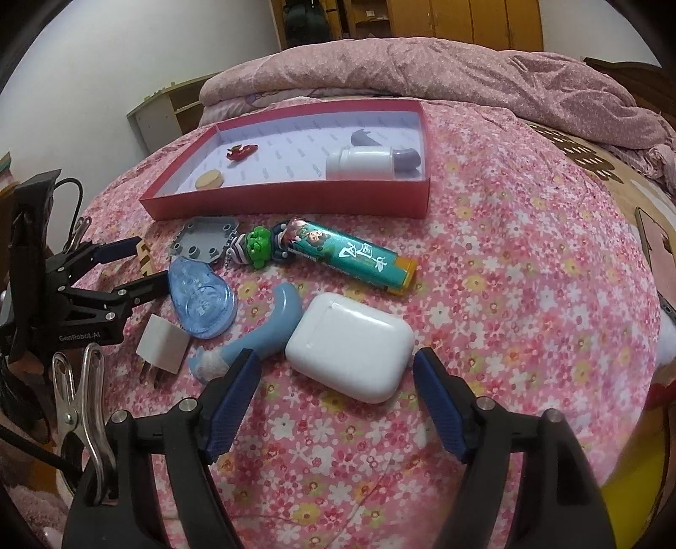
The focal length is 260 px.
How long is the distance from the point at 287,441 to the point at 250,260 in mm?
113

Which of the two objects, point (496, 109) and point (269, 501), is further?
point (496, 109)

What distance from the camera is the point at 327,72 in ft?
1.83

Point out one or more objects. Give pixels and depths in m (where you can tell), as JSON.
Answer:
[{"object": "phone", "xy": [657, 254]}, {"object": "white earbud case", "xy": [351, 353], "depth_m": 0.109}, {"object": "white charger", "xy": [163, 344], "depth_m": 0.123}, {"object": "teal lighter", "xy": [359, 260], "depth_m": 0.141}, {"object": "green figure keychain", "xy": [256, 245], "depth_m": 0.157}]

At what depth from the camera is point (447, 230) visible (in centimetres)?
15.7

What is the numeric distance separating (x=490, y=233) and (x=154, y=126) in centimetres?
175.0

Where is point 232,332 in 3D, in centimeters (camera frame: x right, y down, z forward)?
(-6.2, 2.9, 14.3)

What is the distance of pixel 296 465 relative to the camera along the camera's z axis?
99mm

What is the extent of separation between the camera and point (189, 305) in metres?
0.14

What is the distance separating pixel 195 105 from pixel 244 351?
170.7 cm

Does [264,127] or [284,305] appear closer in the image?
[284,305]

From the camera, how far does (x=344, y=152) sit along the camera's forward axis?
0.15 m

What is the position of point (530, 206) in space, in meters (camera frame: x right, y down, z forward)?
(0.139, -0.055, 0.143)

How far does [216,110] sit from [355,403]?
40.24 inches

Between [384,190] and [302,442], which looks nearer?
[302,442]

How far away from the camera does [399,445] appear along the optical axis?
9.8cm

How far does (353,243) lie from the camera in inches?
5.73

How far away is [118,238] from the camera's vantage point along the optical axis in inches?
9.39
